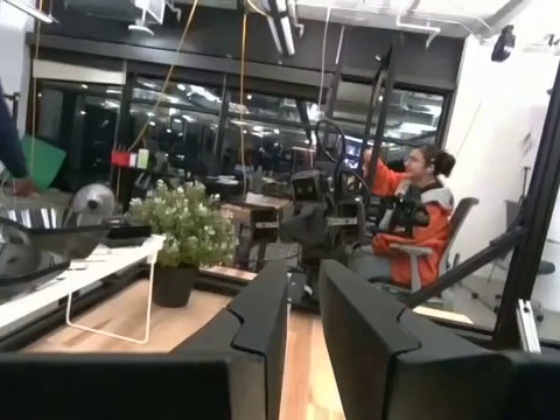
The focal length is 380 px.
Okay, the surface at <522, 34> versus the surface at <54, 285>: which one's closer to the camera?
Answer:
The surface at <54, 285>
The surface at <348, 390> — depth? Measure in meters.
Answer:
0.08 metres
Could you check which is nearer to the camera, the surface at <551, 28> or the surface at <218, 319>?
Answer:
The surface at <218, 319>
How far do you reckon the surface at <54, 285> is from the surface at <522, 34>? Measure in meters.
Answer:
4.53 metres
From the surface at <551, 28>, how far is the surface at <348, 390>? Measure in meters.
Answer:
4.70 metres
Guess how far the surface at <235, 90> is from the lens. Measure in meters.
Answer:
4.23 metres
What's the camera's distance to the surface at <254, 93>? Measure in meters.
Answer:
4.22 metres
